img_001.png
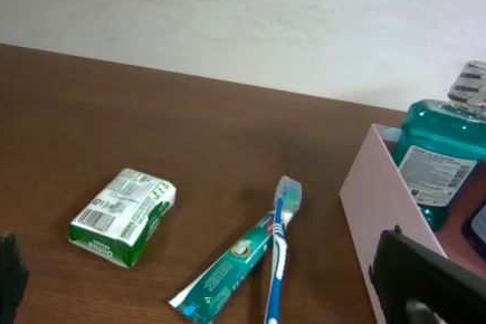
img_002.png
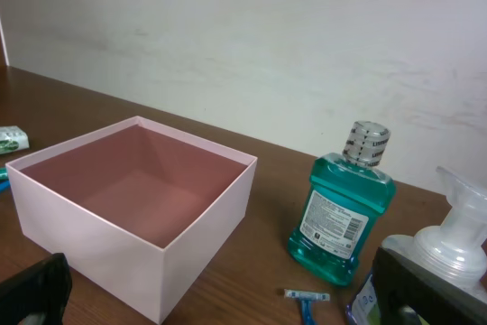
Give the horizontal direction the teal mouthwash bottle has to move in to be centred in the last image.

Left.

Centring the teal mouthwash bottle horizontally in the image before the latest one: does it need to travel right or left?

Left.

